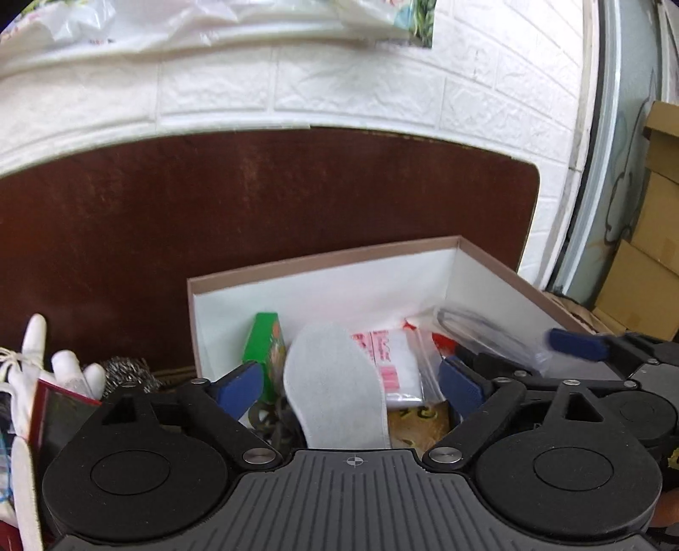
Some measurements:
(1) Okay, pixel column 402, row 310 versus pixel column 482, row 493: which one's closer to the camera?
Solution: pixel column 482, row 493
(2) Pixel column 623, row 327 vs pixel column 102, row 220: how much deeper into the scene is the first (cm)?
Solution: roughly 64.4 cm
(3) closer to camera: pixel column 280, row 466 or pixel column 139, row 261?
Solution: pixel column 280, row 466
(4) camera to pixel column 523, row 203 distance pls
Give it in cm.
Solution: roughly 40.5 cm
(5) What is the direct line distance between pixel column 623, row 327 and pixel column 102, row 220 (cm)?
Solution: roughly 135.6 cm
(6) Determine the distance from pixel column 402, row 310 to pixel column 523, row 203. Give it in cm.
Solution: roughly 24.4 cm
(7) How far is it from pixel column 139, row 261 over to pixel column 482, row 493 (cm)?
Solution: roughly 27.2 cm
